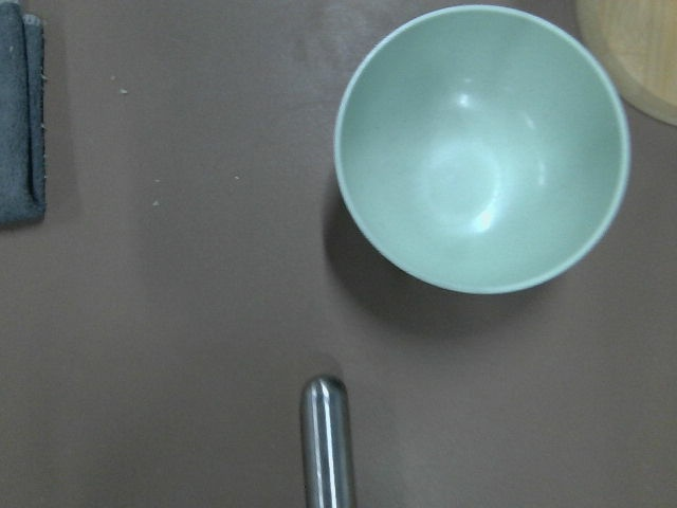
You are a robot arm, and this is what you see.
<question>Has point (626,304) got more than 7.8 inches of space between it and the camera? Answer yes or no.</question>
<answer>Yes</answer>
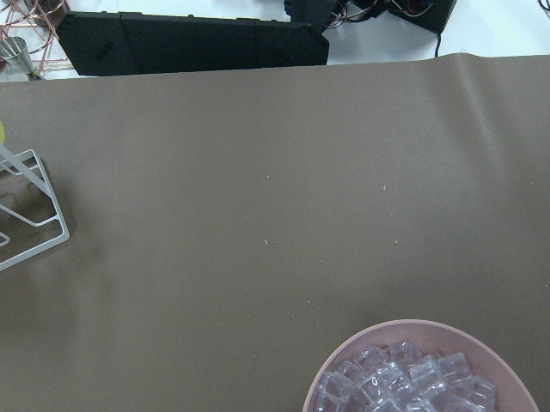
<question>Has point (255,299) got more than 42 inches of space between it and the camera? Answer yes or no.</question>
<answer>No</answer>
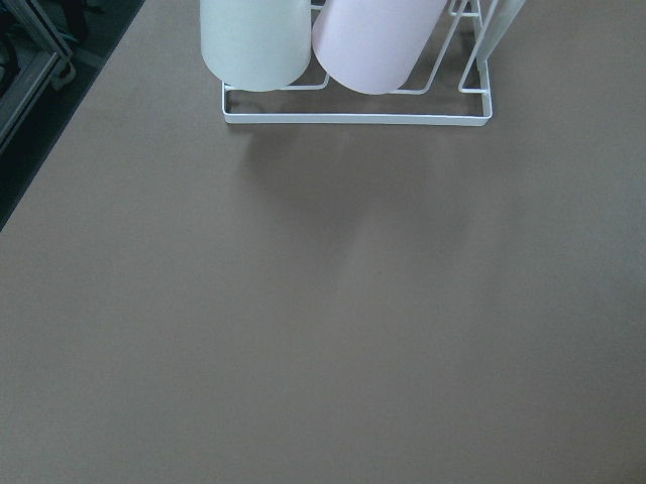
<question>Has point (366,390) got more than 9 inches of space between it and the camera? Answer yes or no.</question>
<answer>Yes</answer>
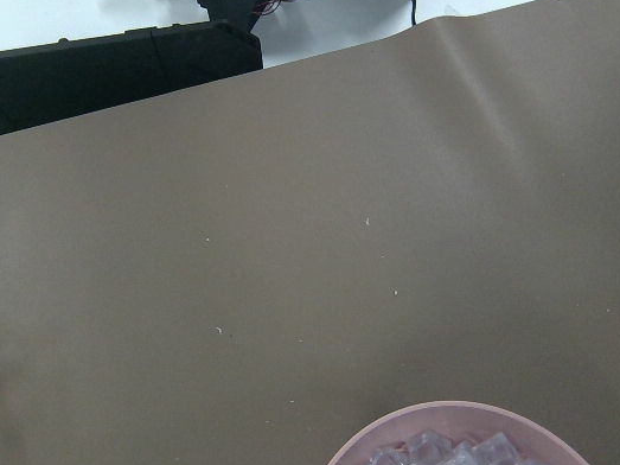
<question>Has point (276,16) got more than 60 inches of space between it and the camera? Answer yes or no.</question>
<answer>No</answer>
